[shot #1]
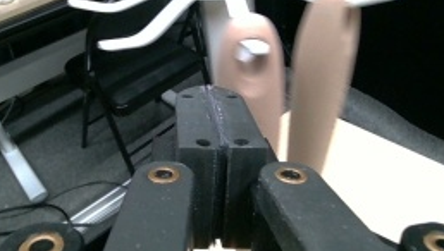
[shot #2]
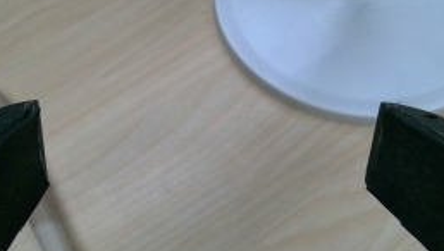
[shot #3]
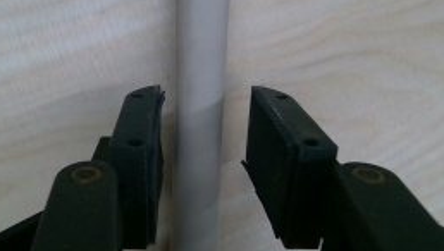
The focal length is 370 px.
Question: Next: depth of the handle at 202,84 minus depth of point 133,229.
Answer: 20 millimetres

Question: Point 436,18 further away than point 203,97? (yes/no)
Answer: yes

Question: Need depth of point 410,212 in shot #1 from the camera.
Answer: 552 millimetres

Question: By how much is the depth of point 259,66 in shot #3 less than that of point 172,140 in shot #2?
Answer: 126 millimetres

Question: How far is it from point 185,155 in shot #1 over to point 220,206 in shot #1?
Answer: 17 millimetres

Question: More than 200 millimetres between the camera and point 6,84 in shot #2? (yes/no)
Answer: yes

